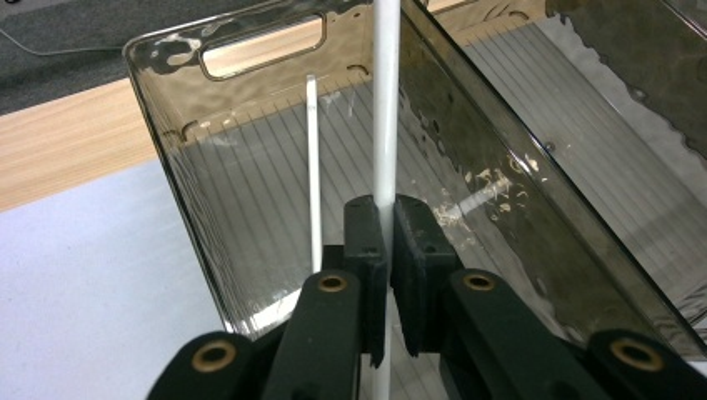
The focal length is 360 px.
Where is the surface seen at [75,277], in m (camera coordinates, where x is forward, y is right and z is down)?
(0.212, -0.164, 0.045)

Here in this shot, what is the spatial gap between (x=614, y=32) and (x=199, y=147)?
321mm

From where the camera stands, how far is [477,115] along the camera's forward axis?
7.51 inches

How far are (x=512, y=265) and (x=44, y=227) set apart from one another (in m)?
0.290

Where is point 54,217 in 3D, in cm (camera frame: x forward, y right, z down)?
(22.6, -18.8, 1.1)

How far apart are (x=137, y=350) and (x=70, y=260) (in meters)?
0.071

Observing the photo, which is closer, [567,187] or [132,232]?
[567,187]

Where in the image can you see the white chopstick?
(384, 100)

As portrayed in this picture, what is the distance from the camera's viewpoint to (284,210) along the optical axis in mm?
235

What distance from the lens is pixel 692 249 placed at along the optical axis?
245 mm

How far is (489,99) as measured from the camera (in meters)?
0.190

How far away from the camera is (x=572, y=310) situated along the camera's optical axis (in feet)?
0.606

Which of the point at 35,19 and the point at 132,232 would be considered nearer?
the point at 132,232

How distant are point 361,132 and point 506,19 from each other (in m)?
0.179

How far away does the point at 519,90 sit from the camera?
0.290 m

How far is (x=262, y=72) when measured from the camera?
0.252m

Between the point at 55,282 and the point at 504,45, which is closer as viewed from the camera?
the point at 55,282

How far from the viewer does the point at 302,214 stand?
235 millimetres
